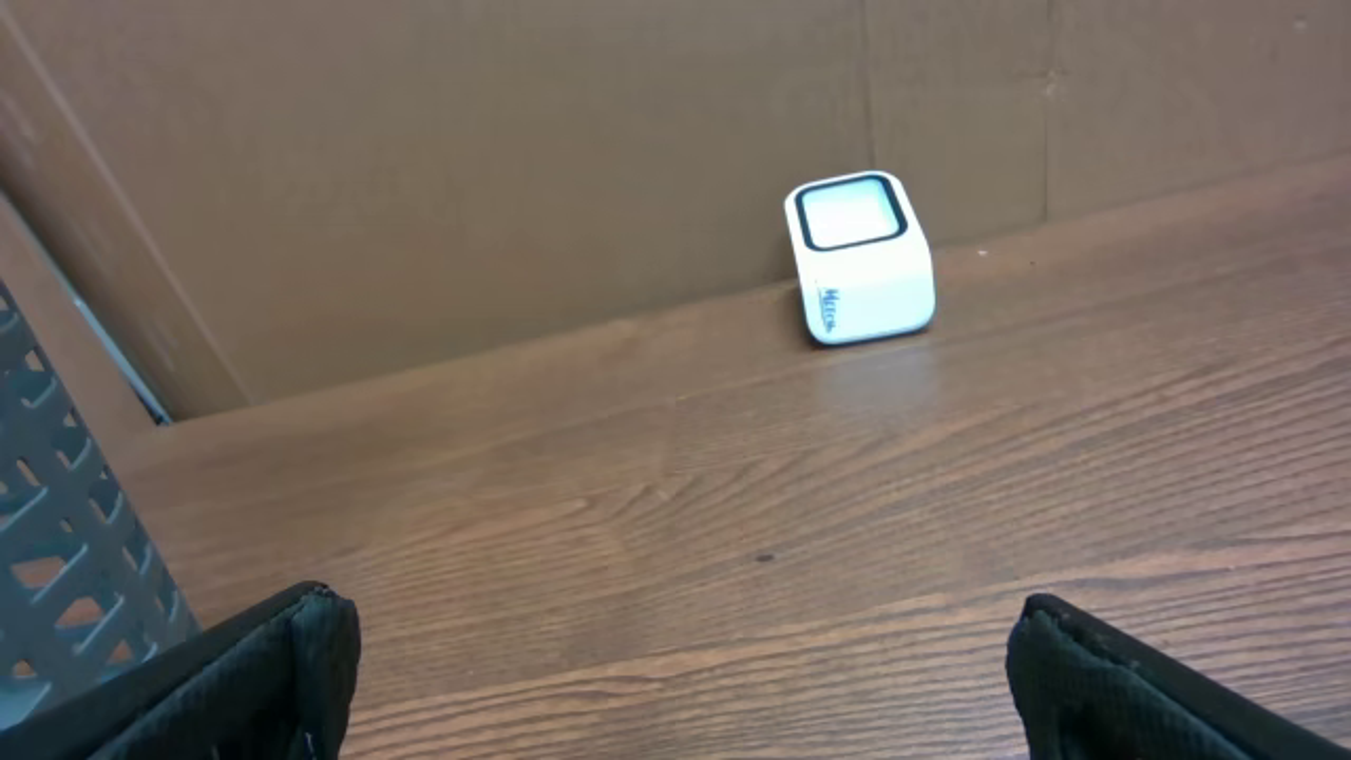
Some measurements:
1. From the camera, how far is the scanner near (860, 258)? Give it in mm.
470
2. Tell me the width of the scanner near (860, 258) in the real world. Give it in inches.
3.5
